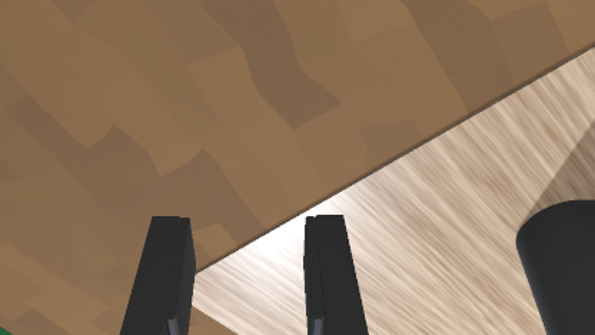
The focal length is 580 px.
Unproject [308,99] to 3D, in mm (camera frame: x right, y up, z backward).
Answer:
(4, 26, -216)

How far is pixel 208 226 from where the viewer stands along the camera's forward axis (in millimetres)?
265

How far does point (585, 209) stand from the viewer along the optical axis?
24.1cm

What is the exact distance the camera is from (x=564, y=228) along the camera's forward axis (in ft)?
0.781

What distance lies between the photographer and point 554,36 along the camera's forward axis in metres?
0.198

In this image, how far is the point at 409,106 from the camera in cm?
21.8

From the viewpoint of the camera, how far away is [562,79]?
8.17 inches

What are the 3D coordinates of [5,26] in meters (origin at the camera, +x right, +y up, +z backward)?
(-0.103, 0.050, -0.196)

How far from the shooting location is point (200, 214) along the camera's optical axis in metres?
0.259

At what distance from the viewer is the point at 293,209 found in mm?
256

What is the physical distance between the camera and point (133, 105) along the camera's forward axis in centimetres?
21.8
